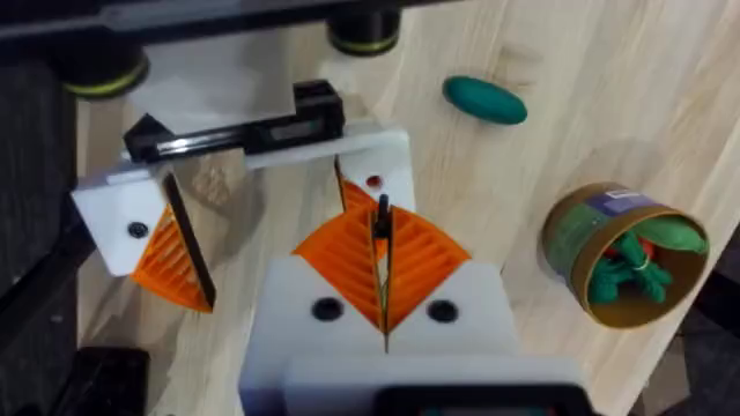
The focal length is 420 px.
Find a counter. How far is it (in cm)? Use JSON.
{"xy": [516, 173], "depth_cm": 46.4}
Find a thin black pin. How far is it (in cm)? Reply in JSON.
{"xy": [382, 208], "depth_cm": 19.0}
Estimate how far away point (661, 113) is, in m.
0.473
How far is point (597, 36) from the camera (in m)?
0.423
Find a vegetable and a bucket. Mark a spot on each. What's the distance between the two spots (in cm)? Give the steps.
Vegetable: at (486, 98), depth ~ 39.6 cm
Bucket: at (577, 236), depth ~ 43.5 cm
Difference in the image plane ~ 16.8 cm
Depth difference = 43.5 - 39.6 = 3.9 cm
Straight-line distance = sqrt(difference in the image plane**2 + depth difference**2) = sqrt(16.8**2 + 3.9**2) = 17.2 cm
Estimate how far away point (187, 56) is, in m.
0.129
